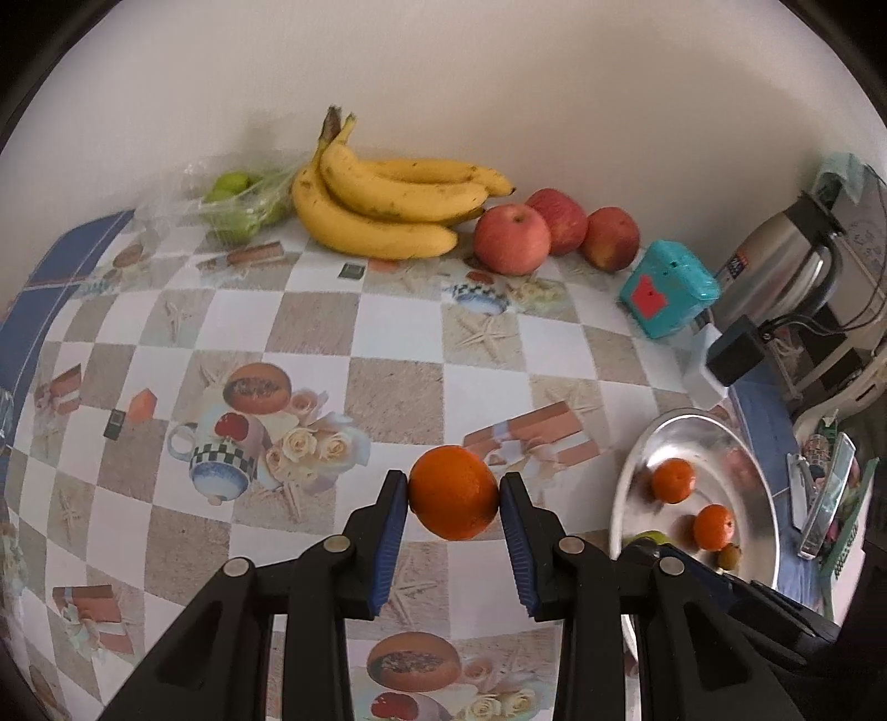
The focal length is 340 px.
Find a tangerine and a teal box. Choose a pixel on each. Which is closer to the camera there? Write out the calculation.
Tangerine: at (454, 491), depth ≈ 11.2 cm
Teal box: at (669, 286), depth ≈ 27.3 cm
Comparison: 11.2 < 27.3
Answer: tangerine
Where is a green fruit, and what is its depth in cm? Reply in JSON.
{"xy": [235, 181], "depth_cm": 28.1}
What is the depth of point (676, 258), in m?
0.265
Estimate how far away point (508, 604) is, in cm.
17.4
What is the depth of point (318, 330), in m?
0.239
